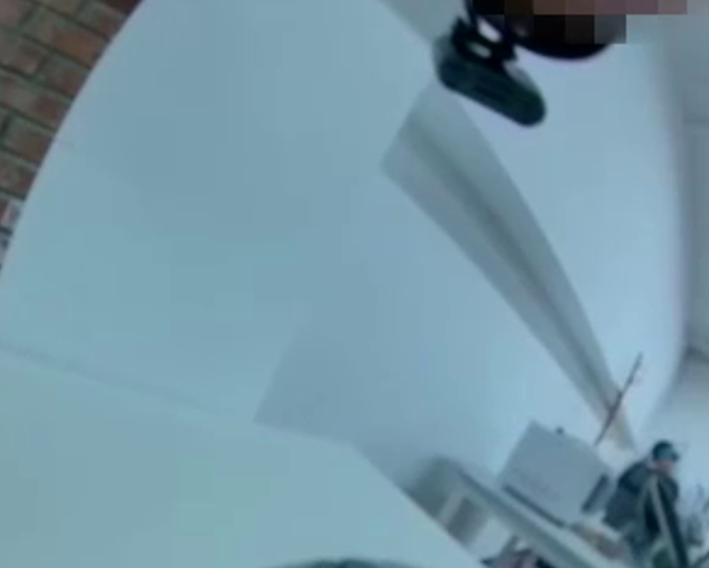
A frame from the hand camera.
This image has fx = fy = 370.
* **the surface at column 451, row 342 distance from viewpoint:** 42 inches
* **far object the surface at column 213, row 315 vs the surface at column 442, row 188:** the surface at column 442, row 188
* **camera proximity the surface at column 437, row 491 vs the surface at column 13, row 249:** the surface at column 13, row 249
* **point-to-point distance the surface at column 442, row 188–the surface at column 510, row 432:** 44 inches
